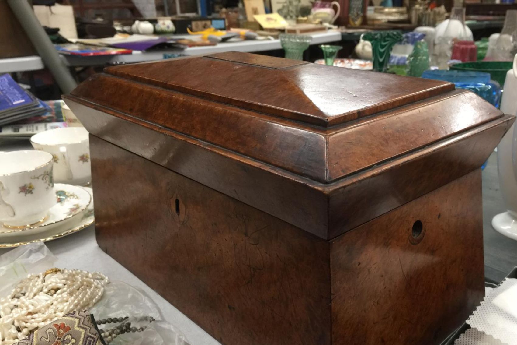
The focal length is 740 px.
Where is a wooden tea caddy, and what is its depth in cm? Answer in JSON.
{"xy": [296, 210], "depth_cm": 47.1}
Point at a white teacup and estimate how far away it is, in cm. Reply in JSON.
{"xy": [67, 153], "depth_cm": 69.9}
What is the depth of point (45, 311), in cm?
53.7
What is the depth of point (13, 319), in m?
0.528
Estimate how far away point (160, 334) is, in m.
0.530
